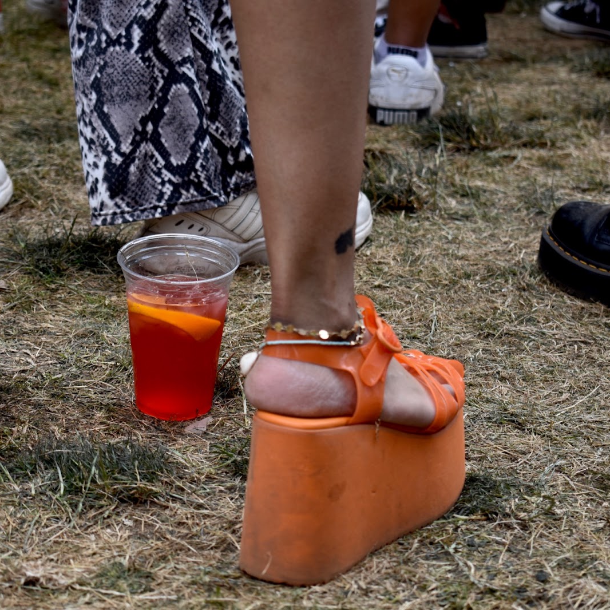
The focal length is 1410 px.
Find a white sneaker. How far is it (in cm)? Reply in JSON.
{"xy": [241, 225], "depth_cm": 148.1}
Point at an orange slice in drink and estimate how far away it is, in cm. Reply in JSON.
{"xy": [178, 320], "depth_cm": 114.9}
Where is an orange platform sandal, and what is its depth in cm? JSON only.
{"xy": [347, 463], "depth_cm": 96.1}
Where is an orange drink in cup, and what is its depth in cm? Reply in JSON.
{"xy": [176, 320], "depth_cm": 114.9}
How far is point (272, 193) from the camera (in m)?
0.917
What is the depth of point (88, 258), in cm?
150.3
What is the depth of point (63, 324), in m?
1.355
